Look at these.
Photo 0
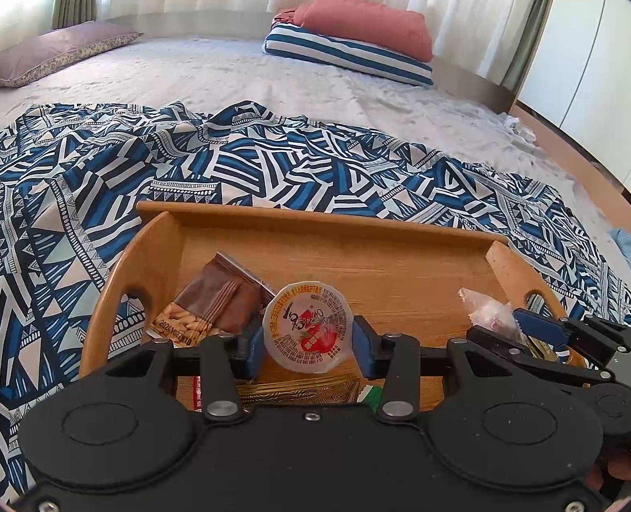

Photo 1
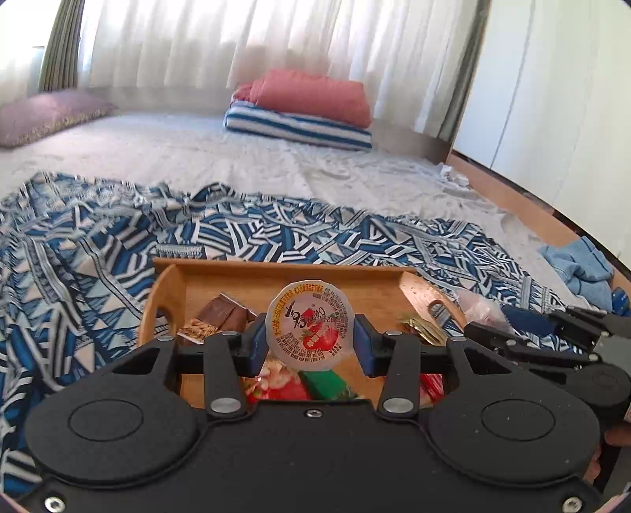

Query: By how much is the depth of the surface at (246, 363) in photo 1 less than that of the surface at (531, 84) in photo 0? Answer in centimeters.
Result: 89.5 centimetres
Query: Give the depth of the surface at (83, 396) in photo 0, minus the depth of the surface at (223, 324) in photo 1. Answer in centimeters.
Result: -21.1 centimetres
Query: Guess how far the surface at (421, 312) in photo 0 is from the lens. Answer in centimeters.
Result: 21.9 centimetres
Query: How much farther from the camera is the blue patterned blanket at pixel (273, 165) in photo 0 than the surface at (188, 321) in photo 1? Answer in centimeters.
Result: 4.5 centimetres
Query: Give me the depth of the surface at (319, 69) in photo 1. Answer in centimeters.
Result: 135.7 centimetres
